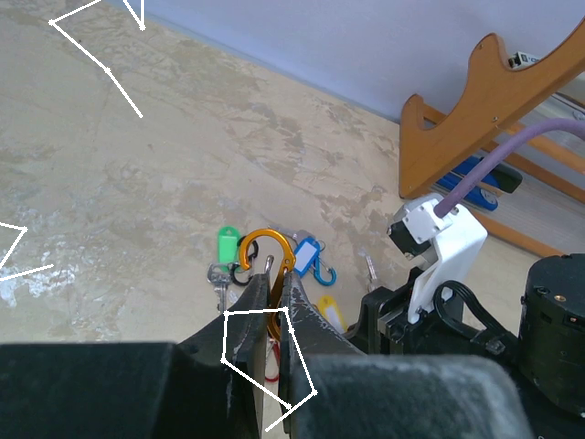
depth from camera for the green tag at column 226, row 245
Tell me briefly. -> About 34.1 cm from the camera.
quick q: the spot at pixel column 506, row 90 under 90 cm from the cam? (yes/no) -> yes
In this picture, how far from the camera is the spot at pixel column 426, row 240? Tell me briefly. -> I'd estimate 21.4 cm.
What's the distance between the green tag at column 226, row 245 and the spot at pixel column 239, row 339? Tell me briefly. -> ~26.8 cm
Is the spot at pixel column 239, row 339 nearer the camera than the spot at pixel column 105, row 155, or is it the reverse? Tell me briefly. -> The spot at pixel column 239, row 339 is nearer the lens.
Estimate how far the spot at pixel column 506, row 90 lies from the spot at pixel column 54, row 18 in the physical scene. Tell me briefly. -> 48.4 cm or so.
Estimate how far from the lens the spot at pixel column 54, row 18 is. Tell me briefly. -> Depth: 38.4 cm.
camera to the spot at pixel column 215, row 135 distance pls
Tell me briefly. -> Maybe 39.9 cm.
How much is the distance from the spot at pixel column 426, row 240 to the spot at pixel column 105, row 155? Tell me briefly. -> Around 29.8 cm, point to point.
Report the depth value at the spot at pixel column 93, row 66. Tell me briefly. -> Maybe 37.7 cm.
